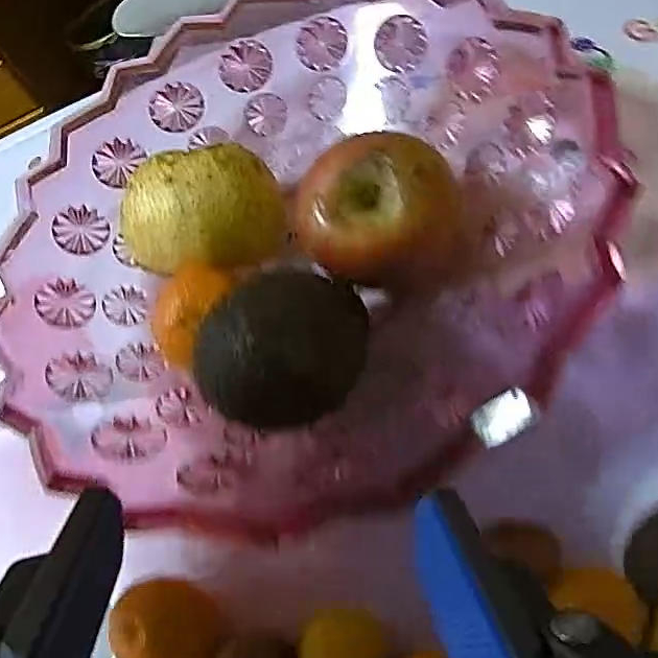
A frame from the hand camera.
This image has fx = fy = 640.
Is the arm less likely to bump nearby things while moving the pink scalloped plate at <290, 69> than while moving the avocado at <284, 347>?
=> no
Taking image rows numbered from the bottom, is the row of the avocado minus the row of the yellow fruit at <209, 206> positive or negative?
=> negative
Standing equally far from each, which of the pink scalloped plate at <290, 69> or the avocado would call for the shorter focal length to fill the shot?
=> the pink scalloped plate
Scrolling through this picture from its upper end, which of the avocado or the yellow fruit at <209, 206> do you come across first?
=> the yellow fruit
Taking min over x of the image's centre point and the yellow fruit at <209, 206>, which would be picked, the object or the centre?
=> the object
